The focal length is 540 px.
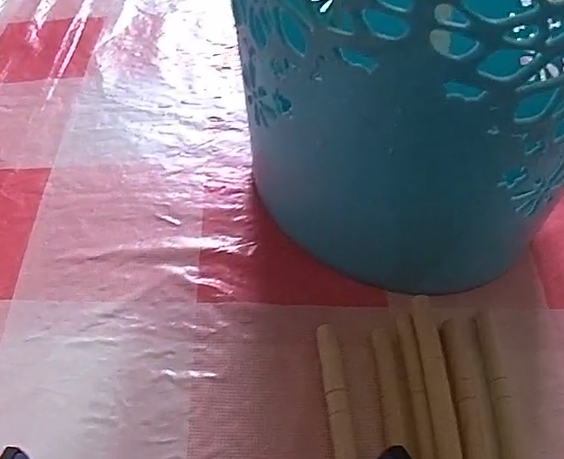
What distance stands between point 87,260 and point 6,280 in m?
0.026

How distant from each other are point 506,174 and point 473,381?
58 mm

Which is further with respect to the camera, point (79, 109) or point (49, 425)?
point (79, 109)

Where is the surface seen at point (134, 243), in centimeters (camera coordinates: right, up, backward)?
(-4.4, -0.4, -15.8)

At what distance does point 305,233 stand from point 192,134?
0.064 m

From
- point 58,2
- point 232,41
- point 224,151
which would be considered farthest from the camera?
point 58,2

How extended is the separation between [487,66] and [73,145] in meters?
0.148

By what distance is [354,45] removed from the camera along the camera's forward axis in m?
0.098

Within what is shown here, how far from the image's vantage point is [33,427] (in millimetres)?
117

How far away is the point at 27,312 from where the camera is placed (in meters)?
0.139

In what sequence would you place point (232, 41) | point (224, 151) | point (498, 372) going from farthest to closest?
1. point (232, 41)
2. point (224, 151)
3. point (498, 372)

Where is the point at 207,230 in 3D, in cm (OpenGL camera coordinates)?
(-2.3, 0.0, -16.4)

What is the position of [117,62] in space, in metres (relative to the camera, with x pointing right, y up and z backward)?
(-0.069, 0.076, -0.221)

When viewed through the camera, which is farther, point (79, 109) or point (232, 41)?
point (232, 41)

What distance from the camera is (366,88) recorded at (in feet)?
0.343

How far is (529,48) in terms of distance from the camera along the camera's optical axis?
8.5cm

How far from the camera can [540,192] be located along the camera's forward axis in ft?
0.405

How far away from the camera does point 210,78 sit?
21.6 cm

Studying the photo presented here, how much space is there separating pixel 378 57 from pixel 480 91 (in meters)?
0.020

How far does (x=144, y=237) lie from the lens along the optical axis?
160 mm

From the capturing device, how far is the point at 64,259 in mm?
152

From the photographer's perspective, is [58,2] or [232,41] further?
[58,2]

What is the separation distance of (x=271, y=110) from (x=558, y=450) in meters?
0.118
